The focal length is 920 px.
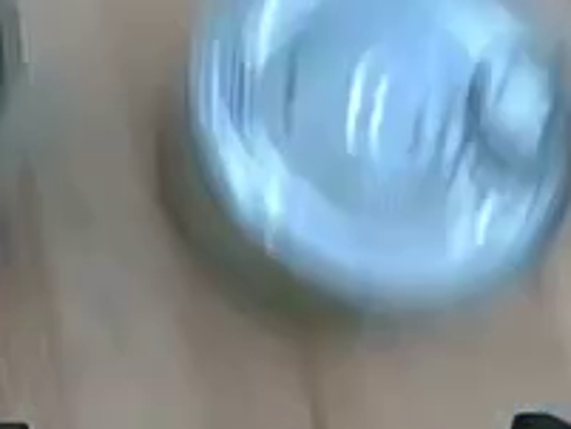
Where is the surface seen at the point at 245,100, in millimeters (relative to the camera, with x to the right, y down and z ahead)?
(-8, -22, 184)

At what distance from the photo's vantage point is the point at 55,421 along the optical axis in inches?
7.25

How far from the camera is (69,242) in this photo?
7.89 inches

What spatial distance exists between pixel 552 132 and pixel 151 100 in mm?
91

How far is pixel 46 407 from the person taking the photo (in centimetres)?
18.4

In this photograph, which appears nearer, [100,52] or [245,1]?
[245,1]

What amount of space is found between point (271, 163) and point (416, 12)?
56 mm

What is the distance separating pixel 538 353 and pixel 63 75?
13.2cm

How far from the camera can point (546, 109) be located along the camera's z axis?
0.693ft

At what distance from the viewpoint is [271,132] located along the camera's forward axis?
18.3 cm

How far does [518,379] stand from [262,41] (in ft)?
0.332

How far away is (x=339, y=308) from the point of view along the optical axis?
216 millimetres

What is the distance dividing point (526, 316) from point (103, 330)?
105 millimetres

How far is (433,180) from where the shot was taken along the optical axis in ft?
0.632

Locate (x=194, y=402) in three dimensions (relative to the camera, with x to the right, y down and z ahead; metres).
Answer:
(-0.020, 0.041, 0.196)

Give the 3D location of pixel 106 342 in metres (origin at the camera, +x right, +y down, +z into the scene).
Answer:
(-0.039, 0.028, 0.194)

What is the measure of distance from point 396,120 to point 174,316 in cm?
6.3

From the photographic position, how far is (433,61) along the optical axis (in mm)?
206

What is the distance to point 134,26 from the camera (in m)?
0.228

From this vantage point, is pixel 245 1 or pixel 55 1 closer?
pixel 245 1
